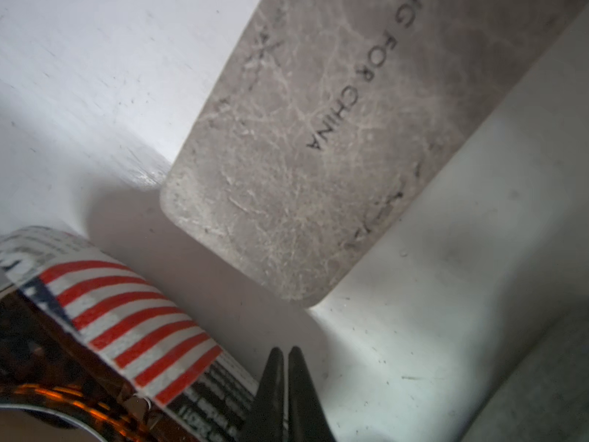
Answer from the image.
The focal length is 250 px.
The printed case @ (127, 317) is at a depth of 0.08 metres.
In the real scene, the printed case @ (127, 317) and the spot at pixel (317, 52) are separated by 0.10 metres, point to point.
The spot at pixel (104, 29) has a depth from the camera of 0.09 metres.
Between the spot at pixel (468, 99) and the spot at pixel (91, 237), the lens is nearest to the spot at pixel (468, 99).
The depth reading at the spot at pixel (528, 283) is 0.12 metres.
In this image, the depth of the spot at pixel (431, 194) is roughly 0.11 metres.
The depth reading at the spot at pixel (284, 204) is 0.08 metres.
